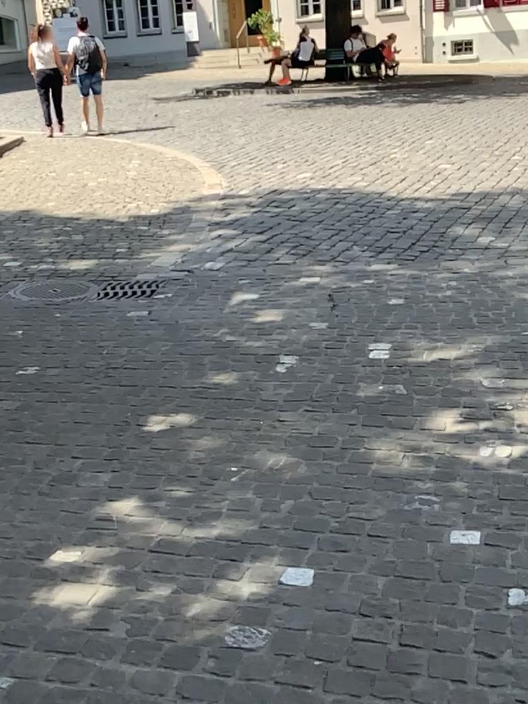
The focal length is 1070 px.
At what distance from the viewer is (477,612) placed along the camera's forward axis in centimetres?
265

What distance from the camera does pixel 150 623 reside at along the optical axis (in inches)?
105

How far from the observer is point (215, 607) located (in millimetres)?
2715

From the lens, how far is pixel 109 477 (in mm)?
3560

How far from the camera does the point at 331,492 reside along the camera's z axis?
3377mm

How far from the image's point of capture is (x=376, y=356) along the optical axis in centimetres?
466

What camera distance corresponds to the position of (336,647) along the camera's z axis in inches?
99.5

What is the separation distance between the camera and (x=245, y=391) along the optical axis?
4.30 metres

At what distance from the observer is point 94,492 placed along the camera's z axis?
3.45 metres

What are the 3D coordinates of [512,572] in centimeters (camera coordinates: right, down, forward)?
(65, 58, 284)
